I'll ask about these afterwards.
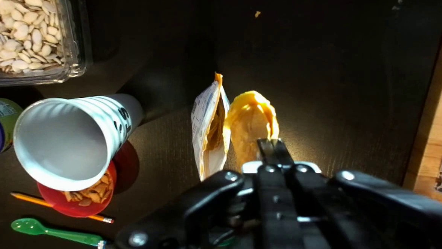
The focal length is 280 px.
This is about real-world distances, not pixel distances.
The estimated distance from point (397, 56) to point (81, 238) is 60.7 cm.
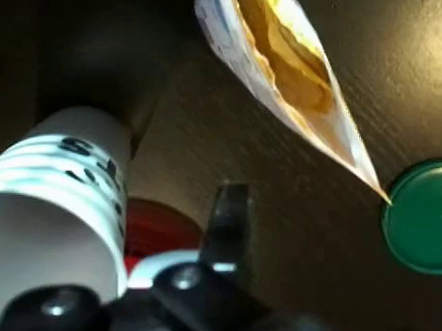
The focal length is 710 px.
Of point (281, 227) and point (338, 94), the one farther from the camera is point (281, 227).
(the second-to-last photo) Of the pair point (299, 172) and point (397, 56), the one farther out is point (397, 56).
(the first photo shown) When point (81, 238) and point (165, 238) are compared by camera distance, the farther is point (81, 238).
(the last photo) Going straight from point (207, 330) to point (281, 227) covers 39.9 cm.
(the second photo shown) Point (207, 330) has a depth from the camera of 10.5 cm.
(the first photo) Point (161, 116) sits 44.9 cm from the camera.
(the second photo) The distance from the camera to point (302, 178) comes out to 48.6 cm.
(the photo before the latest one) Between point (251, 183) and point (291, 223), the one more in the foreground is point (291, 223).
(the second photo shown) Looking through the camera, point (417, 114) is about 46.8 cm away.
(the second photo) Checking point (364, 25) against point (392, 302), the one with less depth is point (364, 25).
